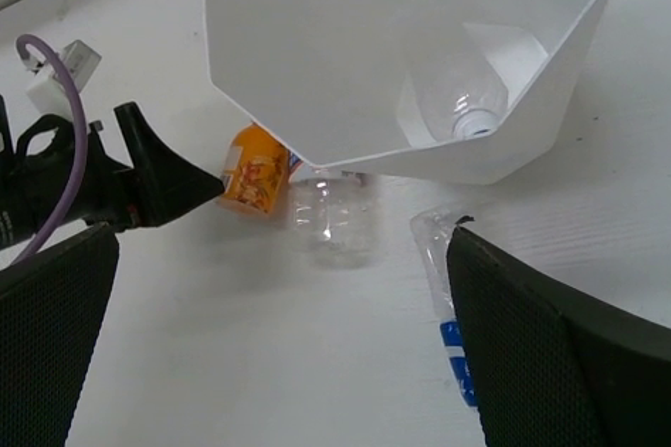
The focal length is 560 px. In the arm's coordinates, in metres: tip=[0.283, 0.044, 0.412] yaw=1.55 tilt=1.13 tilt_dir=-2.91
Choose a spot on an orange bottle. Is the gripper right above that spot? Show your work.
Orange bottle: pixel (254, 176)
Going straight down, the gripper lands at: (504, 264)
Offset right in the image: about -0.225 m
Offset up in the image: about 0.085 m
Image right, in the arm's axes = (cos(yaw), sin(yaw)) = (cos(1.55), sin(1.55)) = (0.021, 1.000)
Image up, in the arm's axes = (-sin(yaw), cos(yaw)) = (-1.000, 0.021)
Move = offset right * image right + offset up * image up = -0.225 * (0.021, 1.000) + 0.085 * (-1.000, 0.021) = (-0.090, -0.223) m
New position = tip + move = (0.283, 0.044) + (-0.090, -0.223) = (0.193, -0.179) m
Length of the move = sqrt((-0.090)^2 + (-0.223)^2) = 0.240 m
Lined up (within 0.02 m)? 0.240 >= 0.02, so no
